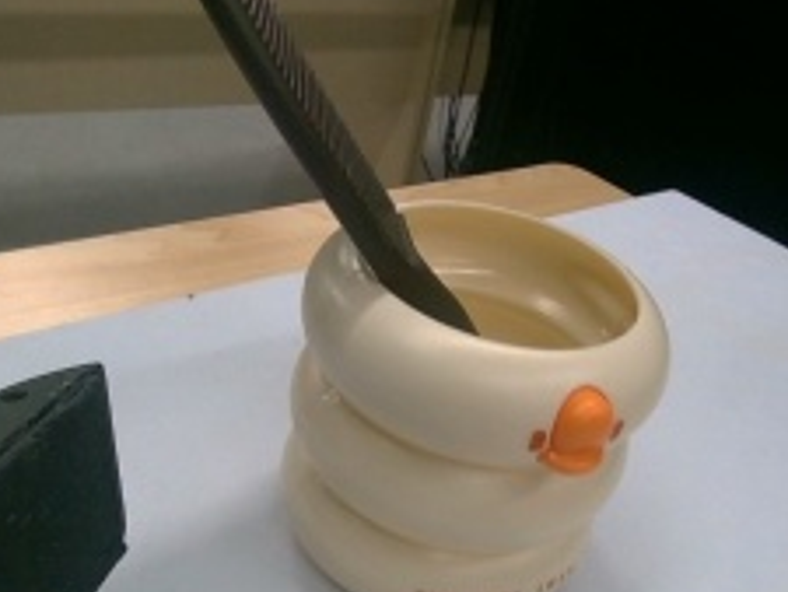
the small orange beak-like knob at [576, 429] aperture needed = 0.021 meters.
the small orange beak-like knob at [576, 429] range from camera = 0.177 meters.
